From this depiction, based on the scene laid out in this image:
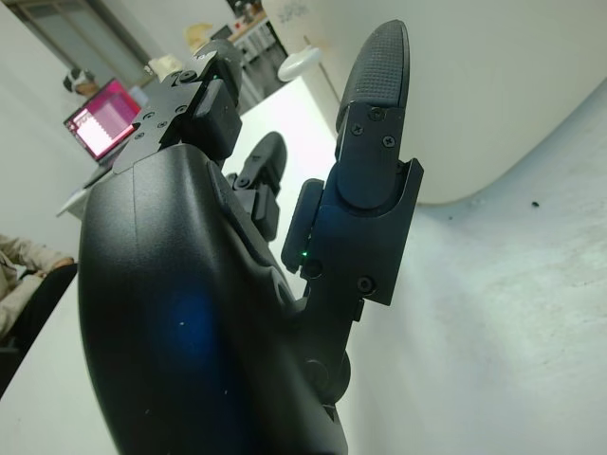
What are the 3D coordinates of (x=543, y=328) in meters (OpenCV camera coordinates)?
(0.102, 0.044, 0.114)

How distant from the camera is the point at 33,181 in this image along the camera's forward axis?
5.002 ft

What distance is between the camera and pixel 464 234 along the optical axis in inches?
6.30

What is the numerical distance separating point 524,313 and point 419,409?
6.2 cm

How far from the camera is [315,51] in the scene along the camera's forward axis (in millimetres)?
139

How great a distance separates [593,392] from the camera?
93mm

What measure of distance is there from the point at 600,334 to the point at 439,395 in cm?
6.5

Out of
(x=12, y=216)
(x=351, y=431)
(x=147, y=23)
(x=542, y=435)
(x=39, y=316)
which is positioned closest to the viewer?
(x=542, y=435)

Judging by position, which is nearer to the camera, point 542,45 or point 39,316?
point 542,45

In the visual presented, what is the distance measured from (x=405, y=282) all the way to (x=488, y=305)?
4.2 cm

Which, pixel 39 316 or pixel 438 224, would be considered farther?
pixel 39 316

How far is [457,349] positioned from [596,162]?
0.122m

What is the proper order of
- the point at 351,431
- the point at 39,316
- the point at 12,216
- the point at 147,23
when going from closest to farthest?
1. the point at 351,431
2. the point at 39,316
3. the point at 12,216
4. the point at 147,23

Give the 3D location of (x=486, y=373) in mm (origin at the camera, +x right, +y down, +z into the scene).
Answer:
(79, 63, 116)

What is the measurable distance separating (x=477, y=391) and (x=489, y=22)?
16.1cm

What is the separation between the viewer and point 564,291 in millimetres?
117

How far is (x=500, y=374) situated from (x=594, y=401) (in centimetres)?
2.9

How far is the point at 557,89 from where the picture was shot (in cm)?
14.7

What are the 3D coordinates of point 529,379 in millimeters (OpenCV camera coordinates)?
(90, 61, 106)

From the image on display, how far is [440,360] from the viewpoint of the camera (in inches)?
5.06

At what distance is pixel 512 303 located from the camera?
0.126m

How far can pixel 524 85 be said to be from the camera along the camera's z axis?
0.142 meters

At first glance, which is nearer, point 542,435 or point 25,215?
point 542,435
